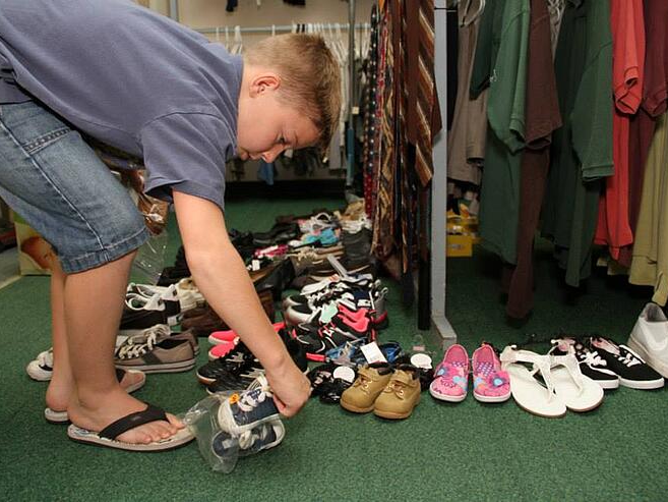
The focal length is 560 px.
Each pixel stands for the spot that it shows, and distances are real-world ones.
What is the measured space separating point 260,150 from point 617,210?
1027mm

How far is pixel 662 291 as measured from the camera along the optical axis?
1.55m

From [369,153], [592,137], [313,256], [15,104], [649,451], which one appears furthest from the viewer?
[369,153]

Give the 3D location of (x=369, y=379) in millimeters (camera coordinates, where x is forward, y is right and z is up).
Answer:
(1362, 86, -310)

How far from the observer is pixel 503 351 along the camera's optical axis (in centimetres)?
151

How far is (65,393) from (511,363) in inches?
43.4

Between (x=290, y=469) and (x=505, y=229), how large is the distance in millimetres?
872

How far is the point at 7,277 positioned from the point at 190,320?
3.95 ft

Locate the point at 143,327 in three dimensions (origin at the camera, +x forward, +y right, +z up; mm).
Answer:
(1806, -614, -246)

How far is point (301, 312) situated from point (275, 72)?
0.99 metres

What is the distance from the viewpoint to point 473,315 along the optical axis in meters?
1.94

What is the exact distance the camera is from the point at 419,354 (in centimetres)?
154

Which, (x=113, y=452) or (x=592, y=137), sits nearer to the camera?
(x=113, y=452)

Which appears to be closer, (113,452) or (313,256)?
(113,452)

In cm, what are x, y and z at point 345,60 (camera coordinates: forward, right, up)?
(429, 8, 145)

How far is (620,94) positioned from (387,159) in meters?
0.74

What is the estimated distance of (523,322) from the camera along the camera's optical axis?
72.6 inches

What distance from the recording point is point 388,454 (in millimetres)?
1162

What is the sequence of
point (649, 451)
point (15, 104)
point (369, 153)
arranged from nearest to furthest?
point (15, 104) → point (649, 451) → point (369, 153)

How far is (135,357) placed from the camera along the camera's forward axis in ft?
5.12

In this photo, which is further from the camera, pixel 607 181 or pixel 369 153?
pixel 369 153

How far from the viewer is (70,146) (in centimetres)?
101

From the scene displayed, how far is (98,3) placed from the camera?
941 mm
